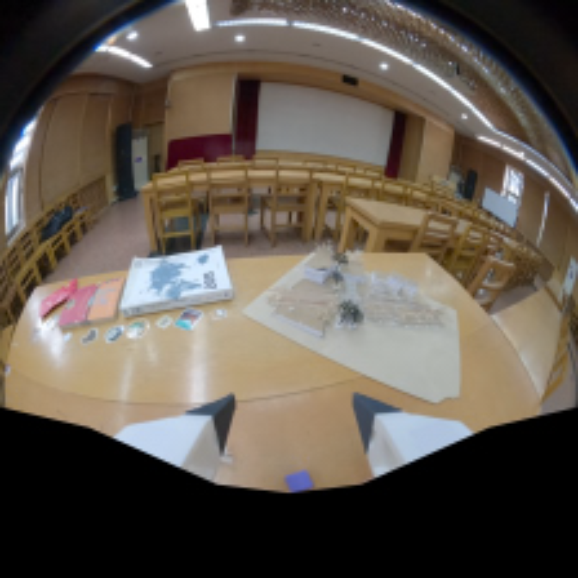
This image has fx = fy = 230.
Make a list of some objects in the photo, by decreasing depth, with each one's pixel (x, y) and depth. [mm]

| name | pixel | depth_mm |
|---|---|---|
| white projection screen | [290, 117] | 4984 |
| black speaker | [125, 174] | 3857 |
| wooden chair | [290, 194] | 2208 |
| wooden chair | [218, 210] | 2097 |
| wooden chair | [174, 199] | 1867 |
| wooden chair | [463, 259] | 1487 |
| wooden chair | [434, 236] | 1247 |
| wooden table | [383, 220] | 1171 |
| white box | [199, 277] | 525 |
| small sticker | [187, 318] | 456 |
| small sticker | [163, 321] | 439 |
| small sticker | [135, 331] | 404 |
| small sticker | [114, 334] | 386 |
| wooden table | [295, 411] | 320 |

